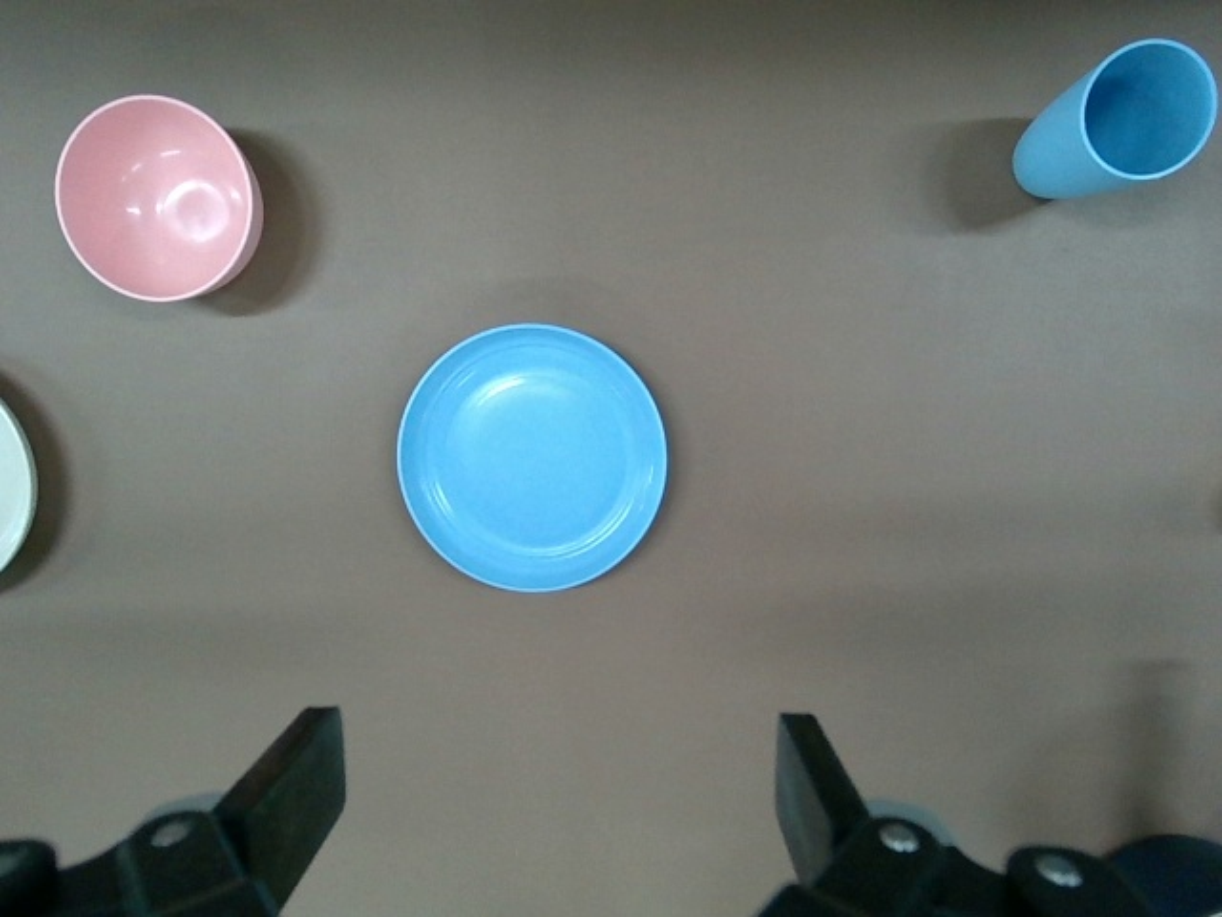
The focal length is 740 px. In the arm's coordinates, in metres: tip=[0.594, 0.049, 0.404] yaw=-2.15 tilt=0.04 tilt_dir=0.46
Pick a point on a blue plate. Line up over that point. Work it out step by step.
Blue plate: pixel (531, 438)
Where the gripper would land: (615, 490)
Gap right in the picture ~ -0.062 m
Gap up in the picture ~ 0.040 m
Picture right, in the arm's axes = (cos(yaw), sin(yaw)) = (cos(-2.15), sin(-2.15)) = (-0.547, -0.837)
Picture up, in the arm's axes = (-sin(yaw), cos(yaw)) = (0.837, -0.547)
Move = gap right * picture right + gap up * picture up = -0.062 * (-0.547, -0.837) + 0.040 * (0.837, -0.547) = (0.067, 0.030) m
Goal = tip + move = (0.594, 0.049) + (0.067, 0.030) = (0.661, 0.079) m
Distance to move = sqrt(0.067**2 + 0.030**2) = 0.073 m
Lined up before the move (within 0.02 m)? 0.073 >= 0.02, so no
